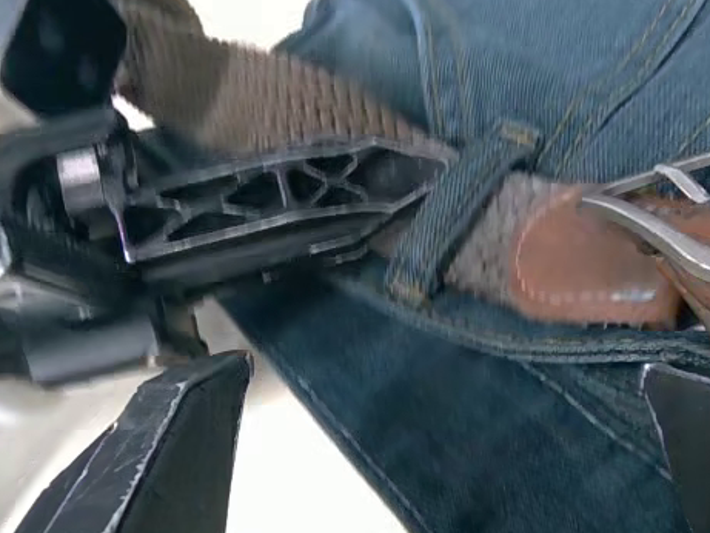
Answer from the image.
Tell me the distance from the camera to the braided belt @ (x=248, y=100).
17.1 centimeters
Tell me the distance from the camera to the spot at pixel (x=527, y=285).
13.3 centimeters
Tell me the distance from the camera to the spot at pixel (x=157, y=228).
13.9 centimeters
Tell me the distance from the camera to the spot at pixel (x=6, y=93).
14.4 centimeters
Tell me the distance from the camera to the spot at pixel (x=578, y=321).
12.8 centimeters
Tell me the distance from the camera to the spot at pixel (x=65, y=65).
15.5 centimeters
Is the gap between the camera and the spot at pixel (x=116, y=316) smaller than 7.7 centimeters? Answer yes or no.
no
